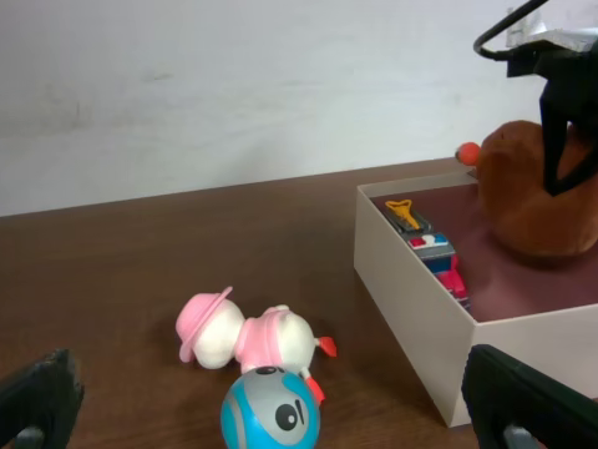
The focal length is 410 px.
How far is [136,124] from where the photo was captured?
0.56 meters

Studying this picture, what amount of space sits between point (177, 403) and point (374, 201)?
0.812 feet

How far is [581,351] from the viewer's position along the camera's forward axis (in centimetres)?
23.9

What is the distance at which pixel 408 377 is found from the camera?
30.3 cm

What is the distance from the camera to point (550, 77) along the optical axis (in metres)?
0.29

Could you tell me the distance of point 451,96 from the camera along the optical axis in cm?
65.0

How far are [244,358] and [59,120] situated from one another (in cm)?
44.4

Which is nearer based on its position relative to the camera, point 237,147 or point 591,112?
point 591,112

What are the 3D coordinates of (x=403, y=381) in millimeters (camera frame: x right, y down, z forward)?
(76, 115, 300)

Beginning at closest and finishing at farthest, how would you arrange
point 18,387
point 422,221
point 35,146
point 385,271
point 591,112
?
1. point 18,387
2. point 591,112
3. point 385,271
4. point 422,221
5. point 35,146

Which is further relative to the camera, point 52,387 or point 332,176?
point 332,176

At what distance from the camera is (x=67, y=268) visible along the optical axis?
1.455ft

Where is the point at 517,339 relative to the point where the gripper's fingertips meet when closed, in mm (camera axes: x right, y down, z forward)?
(125, 29, 131)

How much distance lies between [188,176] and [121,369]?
0.35 metres

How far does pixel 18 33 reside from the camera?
1.554ft

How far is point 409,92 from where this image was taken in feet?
2.07

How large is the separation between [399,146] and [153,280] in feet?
1.45

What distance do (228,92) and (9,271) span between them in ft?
1.17

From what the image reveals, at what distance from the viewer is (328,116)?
617mm

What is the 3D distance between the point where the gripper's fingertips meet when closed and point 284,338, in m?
0.19

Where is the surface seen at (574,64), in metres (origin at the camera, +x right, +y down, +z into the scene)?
(0.177, -0.103, 0.269)

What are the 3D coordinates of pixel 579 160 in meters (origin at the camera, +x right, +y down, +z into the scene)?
(0.199, -0.046, 0.297)

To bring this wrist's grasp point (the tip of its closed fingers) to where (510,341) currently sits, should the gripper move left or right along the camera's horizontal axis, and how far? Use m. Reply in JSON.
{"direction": "right", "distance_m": 0.121}

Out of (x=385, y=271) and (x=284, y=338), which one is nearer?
(x=284, y=338)

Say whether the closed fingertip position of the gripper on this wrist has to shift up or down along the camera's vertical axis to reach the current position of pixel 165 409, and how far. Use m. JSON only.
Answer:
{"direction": "down", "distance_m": 0.098}

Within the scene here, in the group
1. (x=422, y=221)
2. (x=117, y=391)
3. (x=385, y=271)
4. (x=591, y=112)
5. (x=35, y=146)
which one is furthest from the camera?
(x=35, y=146)

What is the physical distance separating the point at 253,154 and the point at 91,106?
9.20 inches
